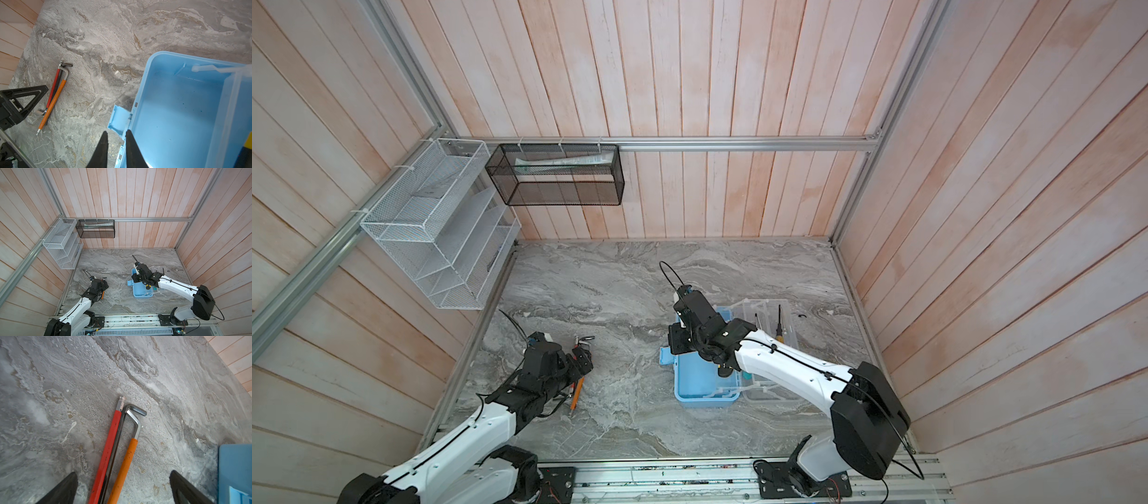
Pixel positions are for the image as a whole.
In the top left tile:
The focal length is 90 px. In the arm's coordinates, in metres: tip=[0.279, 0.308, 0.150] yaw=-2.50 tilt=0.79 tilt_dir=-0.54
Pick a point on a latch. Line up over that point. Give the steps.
Latch: pixel (118, 120)
Spot straight below the gripper: (127, 125)
Gap right in the image ≈ -0.028 m
Gap up in the image ≈ 0.001 m
Image right, in the arm's axes = (cos(yaw), sin(yaw)) = (cos(-2.50), sin(-2.50)) = (-0.801, -0.598)
Image up, in the arm's axes = (-sin(yaw), cos(yaw)) = (0.598, -0.801)
Move = gap right × image right + gap up × image up = -0.028 × (-0.801, -0.598) + 0.001 × (0.598, -0.801) = (0.023, 0.016) m
New position = tip + move = (0.279, 0.308) + (0.023, 0.016) = (0.302, 0.324) m
Distance to move = √(0.023² + 0.016²) = 0.028 m
Lined up before the move (within 0.02 m)? 0.028 ≥ 0.02, so no
